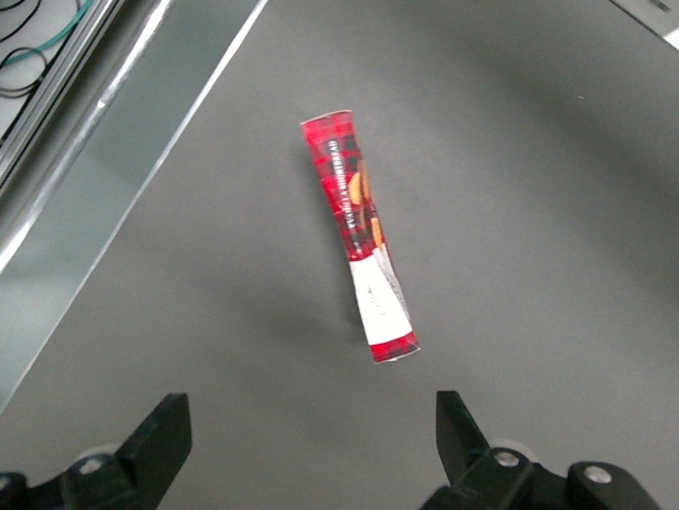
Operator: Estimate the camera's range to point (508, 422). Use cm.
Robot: 46.4 cm
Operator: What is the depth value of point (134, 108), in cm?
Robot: 123.7 cm
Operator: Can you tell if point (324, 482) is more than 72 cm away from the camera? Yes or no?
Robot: no
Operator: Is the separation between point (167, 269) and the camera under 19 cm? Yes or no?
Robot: no
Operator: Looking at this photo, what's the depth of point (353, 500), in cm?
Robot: 47.6 cm
